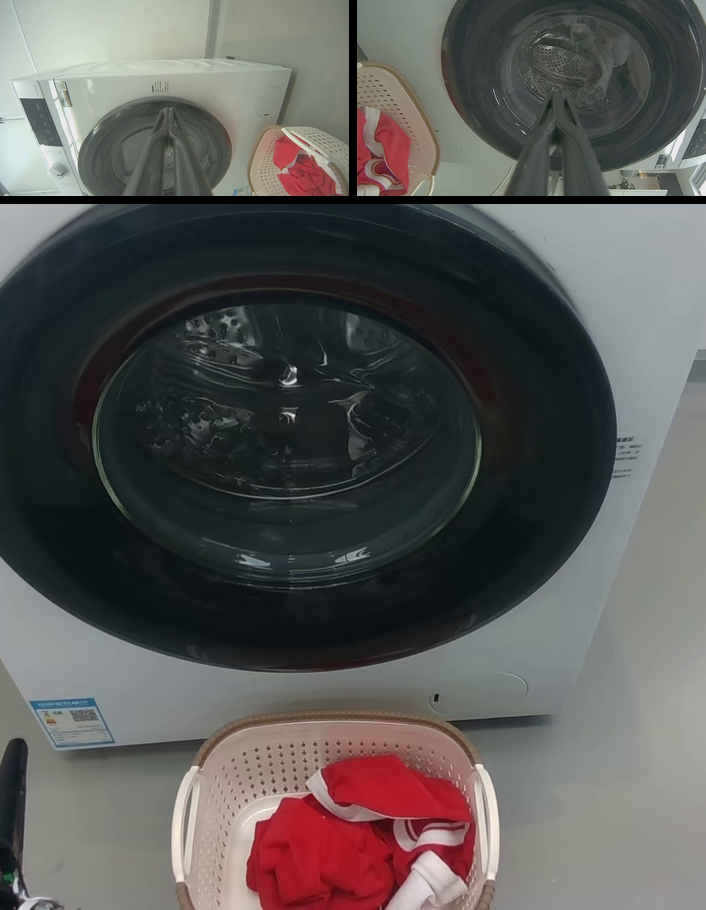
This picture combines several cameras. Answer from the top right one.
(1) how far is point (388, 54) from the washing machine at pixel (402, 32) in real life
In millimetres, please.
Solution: Approx. 77 millimetres
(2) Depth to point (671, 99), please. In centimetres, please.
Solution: Approx. 31.6 centimetres
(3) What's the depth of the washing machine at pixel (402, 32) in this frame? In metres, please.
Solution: Approx. 0.380 metres
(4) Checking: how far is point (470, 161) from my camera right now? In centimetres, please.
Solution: Approx. 62.9 centimetres
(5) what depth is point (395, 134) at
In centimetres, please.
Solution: Approx. 42.9 centimetres
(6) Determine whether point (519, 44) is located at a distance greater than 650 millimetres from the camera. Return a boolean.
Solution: False
